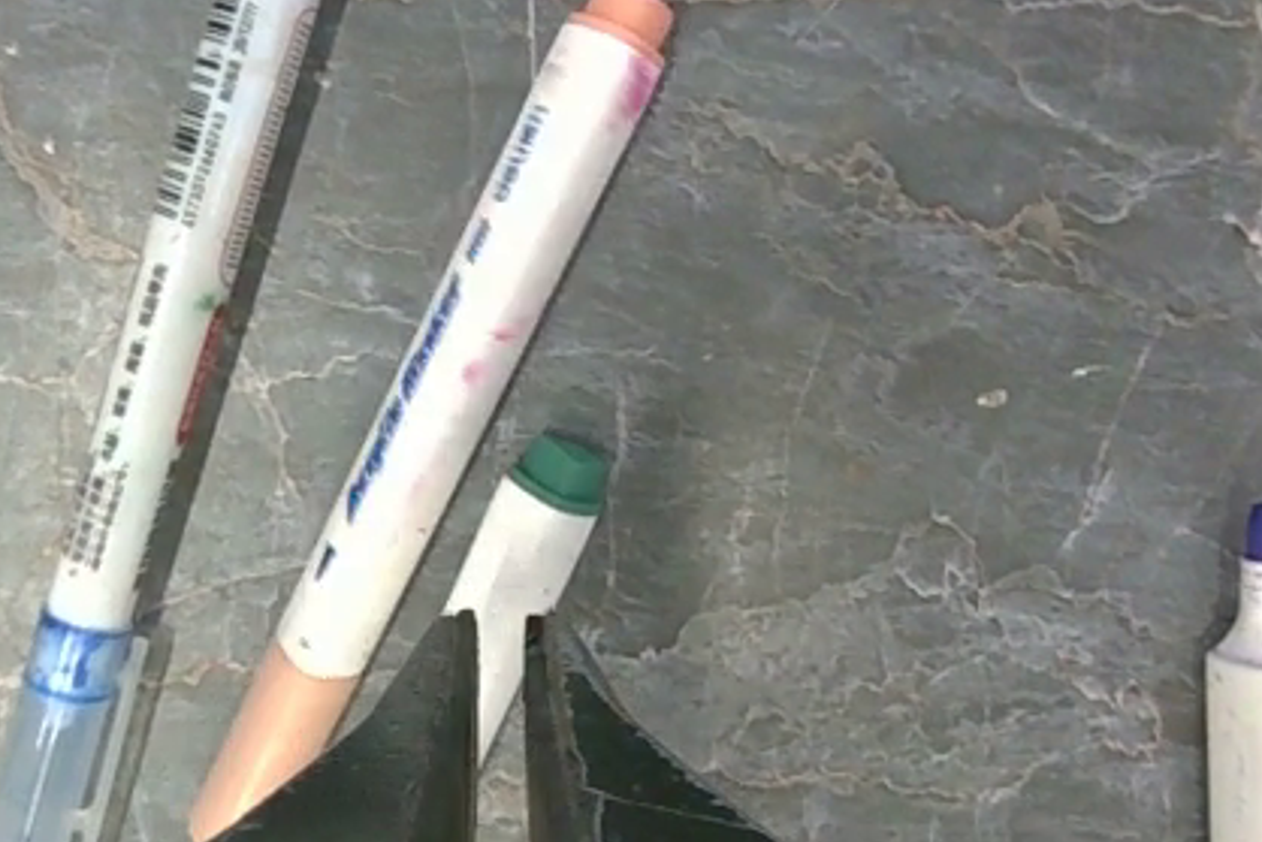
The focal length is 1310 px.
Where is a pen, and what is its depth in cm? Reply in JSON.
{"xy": [602, 61], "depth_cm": 15.5}
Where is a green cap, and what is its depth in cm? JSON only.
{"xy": [560, 475], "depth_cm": 16.9}
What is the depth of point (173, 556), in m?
0.17
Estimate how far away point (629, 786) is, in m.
0.09
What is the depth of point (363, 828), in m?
0.09
